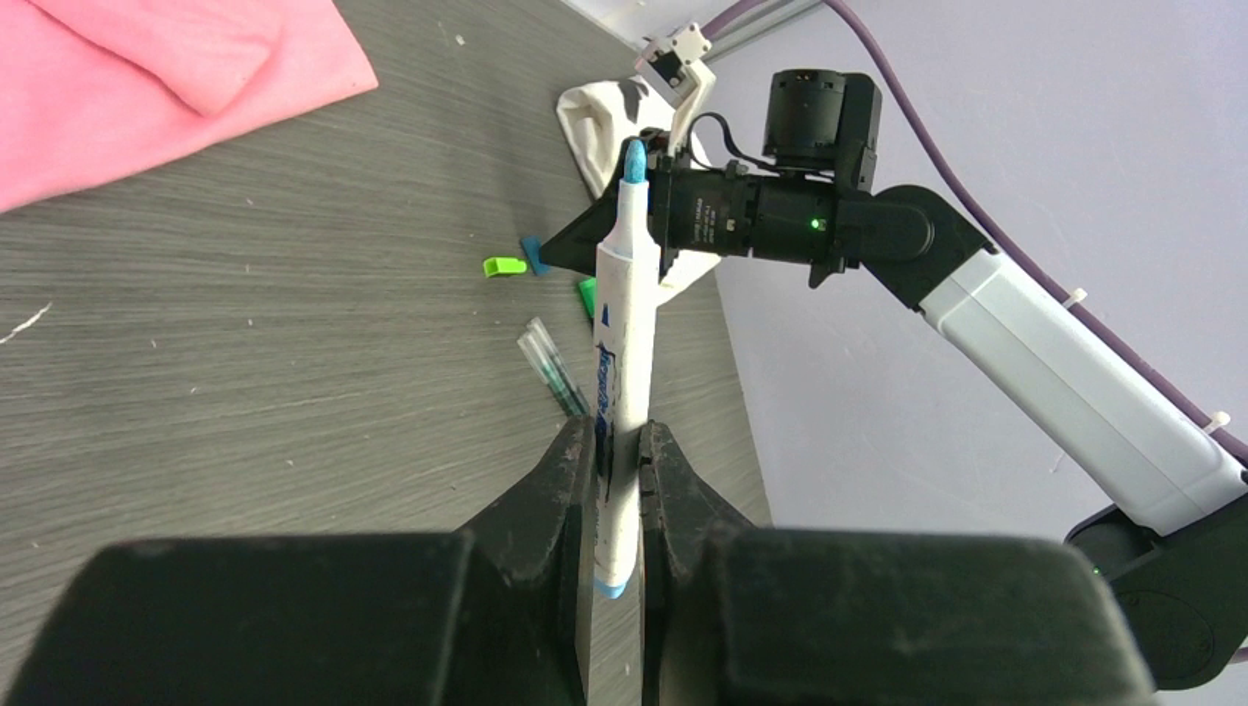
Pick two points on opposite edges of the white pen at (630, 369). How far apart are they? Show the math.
Actual size ≈ 1.1 cm
Edge pixels: (598, 368), (651, 370)
Apparent size = sqrt((651 - 598)^2 + (370 - 368)^2) = 53 px
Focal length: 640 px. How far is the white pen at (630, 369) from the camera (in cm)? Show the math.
Distance = focal length * actual size / apparent size = 640 * 1.1 / 53 = 13.3 cm
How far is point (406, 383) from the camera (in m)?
0.373
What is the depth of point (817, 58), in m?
0.764
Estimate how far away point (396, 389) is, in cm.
36.6
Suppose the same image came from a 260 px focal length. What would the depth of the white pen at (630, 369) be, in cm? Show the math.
Distance = focal length * actual size / apparent size = 260 * 1.1 / 53 = 5.4 cm
